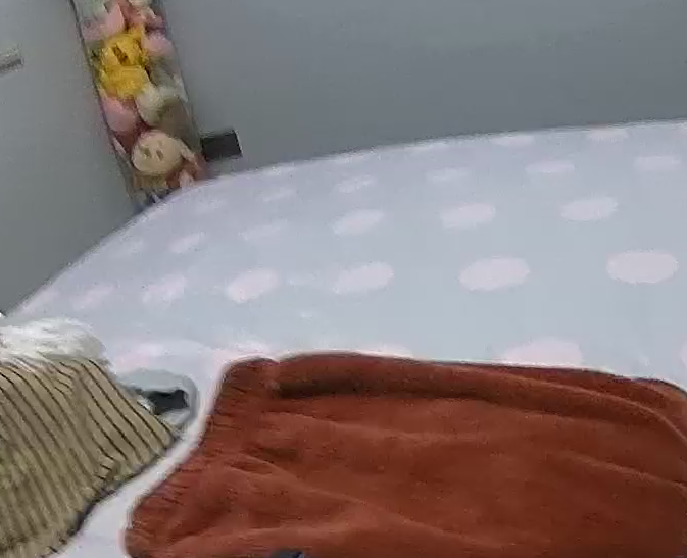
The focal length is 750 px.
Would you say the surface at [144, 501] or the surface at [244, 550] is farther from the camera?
the surface at [144, 501]

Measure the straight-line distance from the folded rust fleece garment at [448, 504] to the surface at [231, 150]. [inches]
roughly 78.6 in

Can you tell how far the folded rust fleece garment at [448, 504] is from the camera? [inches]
roughly 14.6 in

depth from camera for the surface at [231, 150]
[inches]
roughly 89.1 in

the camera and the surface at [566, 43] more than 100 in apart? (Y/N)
N

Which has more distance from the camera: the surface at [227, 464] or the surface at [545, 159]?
the surface at [545, 159]

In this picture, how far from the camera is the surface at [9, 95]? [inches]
roughly 79.6 in

